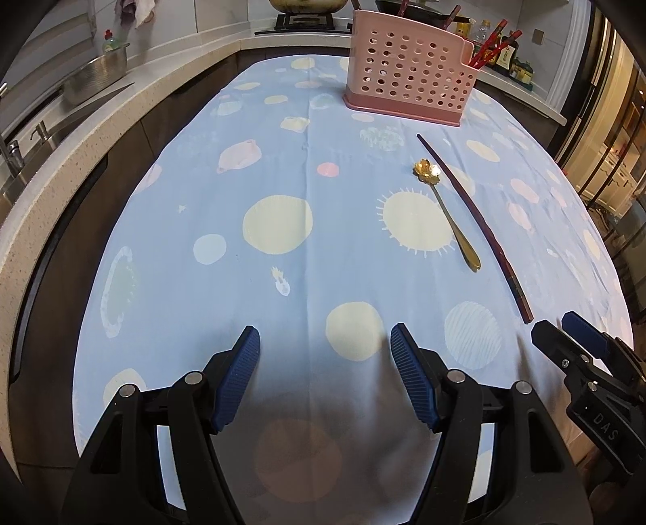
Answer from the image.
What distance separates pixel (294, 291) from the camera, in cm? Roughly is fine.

15 cm.

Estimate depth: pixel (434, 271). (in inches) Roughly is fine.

6 in.

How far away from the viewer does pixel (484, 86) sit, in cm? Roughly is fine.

57 cm.

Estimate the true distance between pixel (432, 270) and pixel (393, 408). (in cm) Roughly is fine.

9 cm.

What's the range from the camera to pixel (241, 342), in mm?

104 mm.

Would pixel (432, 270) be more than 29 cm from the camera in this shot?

No.

